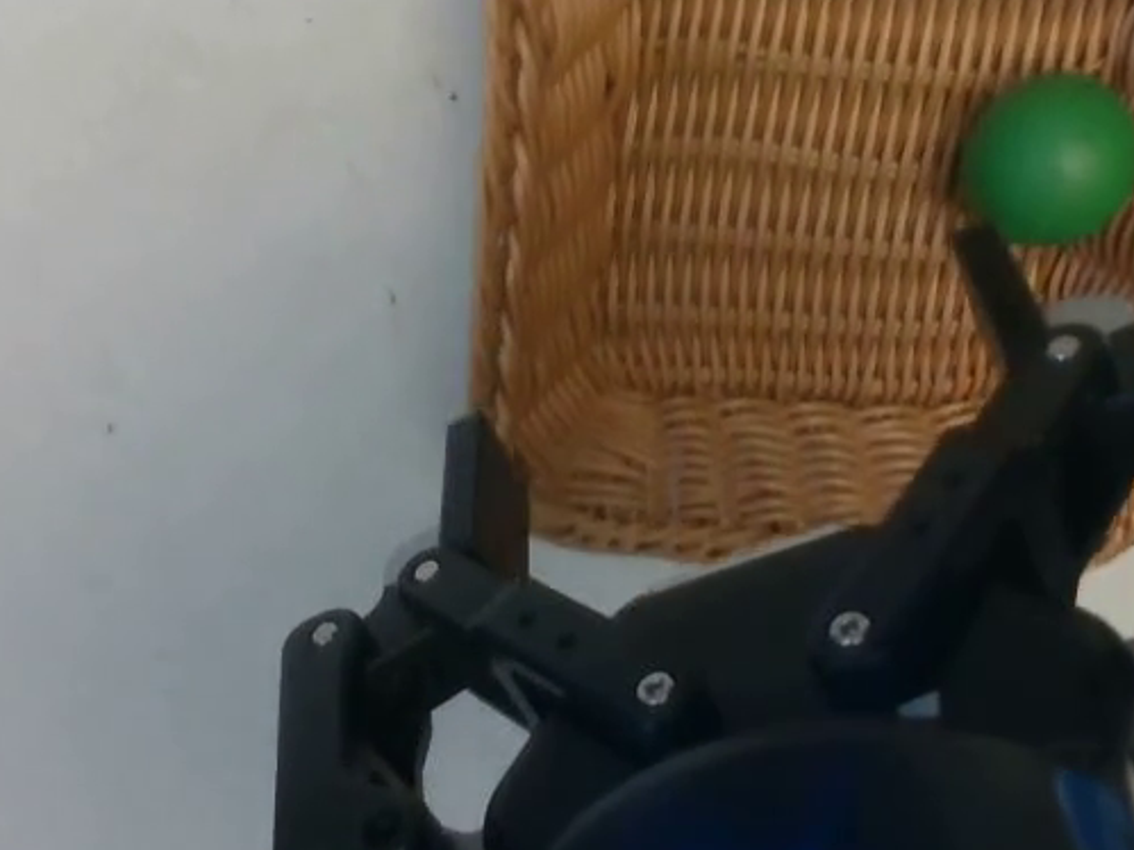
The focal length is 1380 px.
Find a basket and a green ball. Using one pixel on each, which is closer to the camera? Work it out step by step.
Basket: pixel (728, 346), depth ~ 42.5 cm
Green ball: pixel (1053, 153), depth ~ 34.9 cm
Compare the depths: 34.9 < 42.5
Closer: green ball
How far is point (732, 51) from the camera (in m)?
0.37
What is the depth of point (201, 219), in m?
0.42
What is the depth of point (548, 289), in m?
0.38
